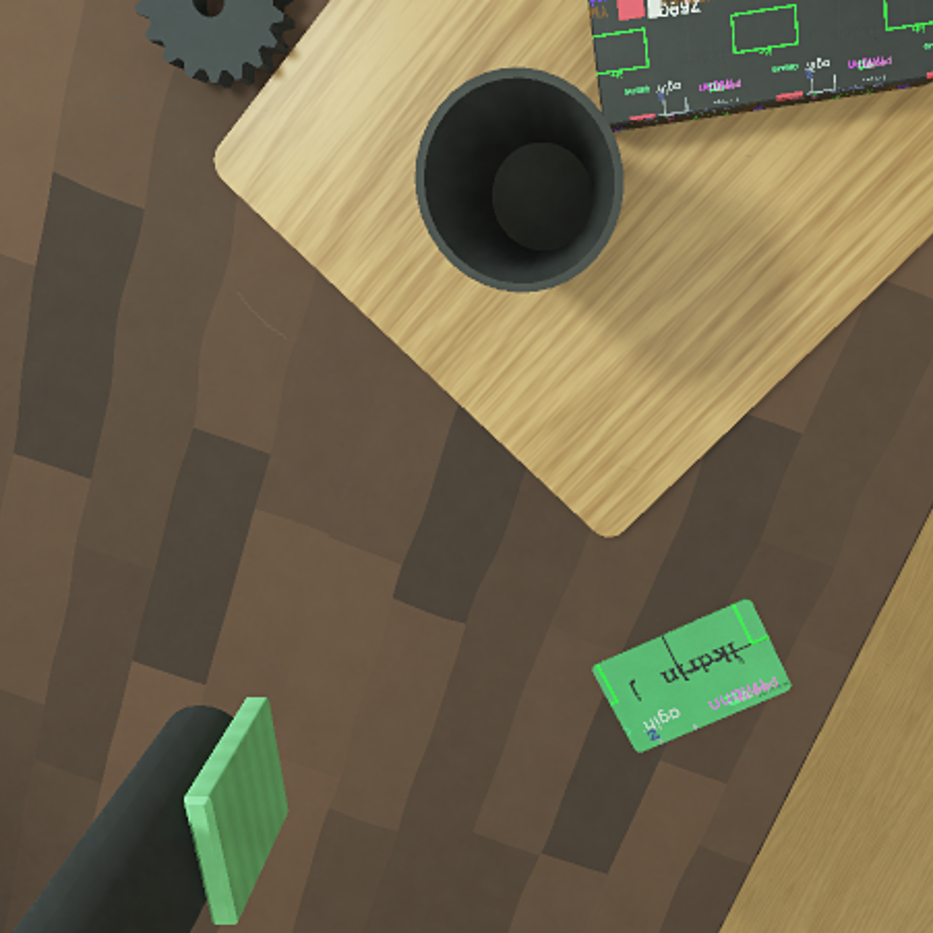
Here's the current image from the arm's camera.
Input: What's the planar correction from the current tool axis to the cup? Reply in plain English.
Output: Shift it 3.5 cm to the left and 4.3 cm up.
Input: Tell me the horizontal and vertical moves to align the end effector with the gear. Reply in plain English.
Output: 15.2 cm to the left and 9.6 cm up should do it.
Input: How far ahead of your fingertips is the gear, counting only the way the gripper faces? Reply in plain English.
Output: Roughly 34.1 cm.
